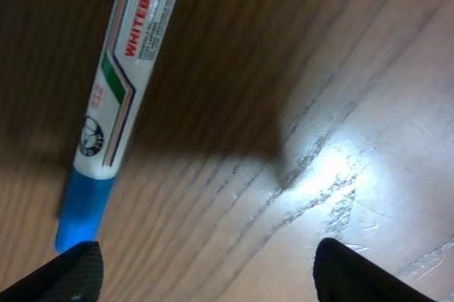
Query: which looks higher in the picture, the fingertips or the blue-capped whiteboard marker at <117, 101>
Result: the blue-capped whiteboard marker at <117, 101>
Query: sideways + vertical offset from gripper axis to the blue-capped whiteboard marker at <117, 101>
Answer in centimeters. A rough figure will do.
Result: 3 centimeters to the left and 4 centimeters up
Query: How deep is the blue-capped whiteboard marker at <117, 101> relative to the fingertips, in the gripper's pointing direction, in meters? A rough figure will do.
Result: 0.02 meters
